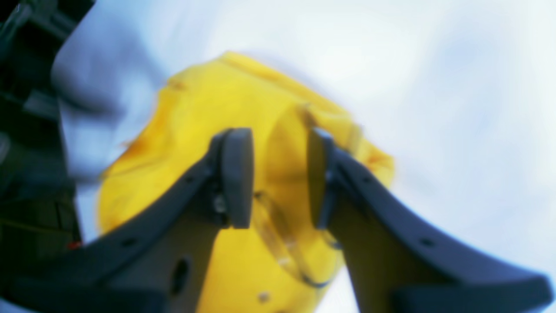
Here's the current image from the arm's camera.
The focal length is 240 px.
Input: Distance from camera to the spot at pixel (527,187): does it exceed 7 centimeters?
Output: yep
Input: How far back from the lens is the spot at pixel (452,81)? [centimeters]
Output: 15.9 centimeters.
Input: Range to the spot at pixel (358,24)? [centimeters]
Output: Approximately 20.4 centimeters.
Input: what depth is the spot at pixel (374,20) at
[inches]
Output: Close to 7.8 inches.
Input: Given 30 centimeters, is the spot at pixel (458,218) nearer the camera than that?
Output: yep
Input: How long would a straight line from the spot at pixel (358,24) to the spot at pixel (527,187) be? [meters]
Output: Around 0.165 meters, point to point.
